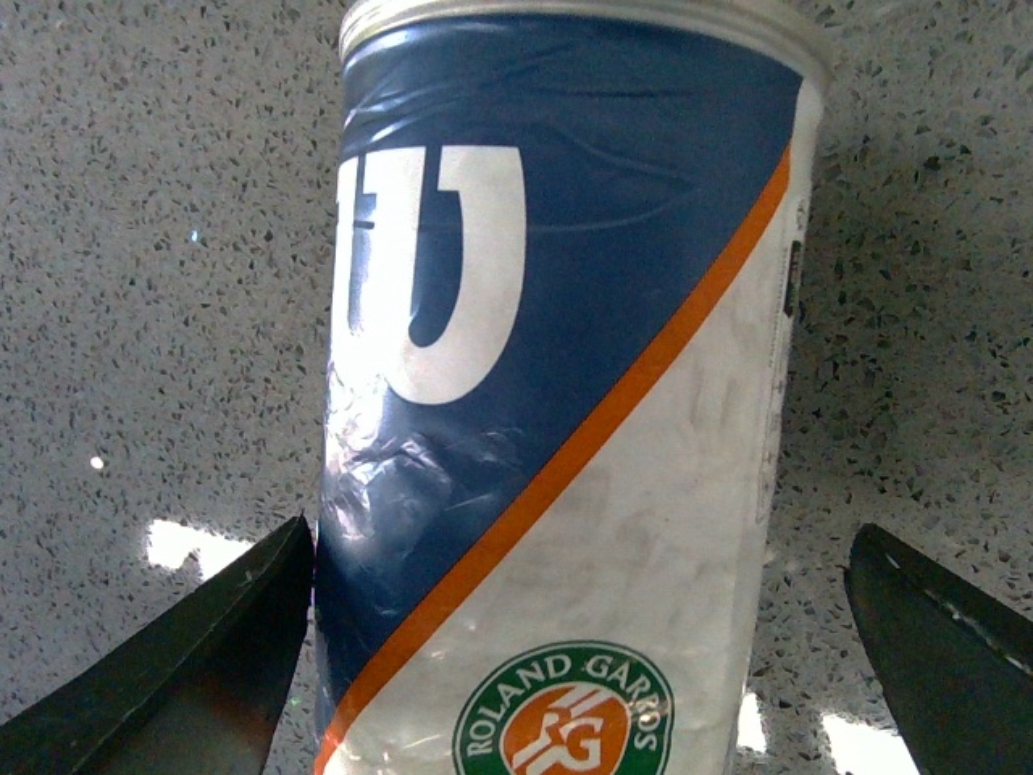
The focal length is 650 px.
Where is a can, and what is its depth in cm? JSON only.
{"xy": [565, 372], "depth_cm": 7.3}
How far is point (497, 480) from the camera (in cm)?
7.5
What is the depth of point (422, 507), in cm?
7.8
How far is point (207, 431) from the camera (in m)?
0.178
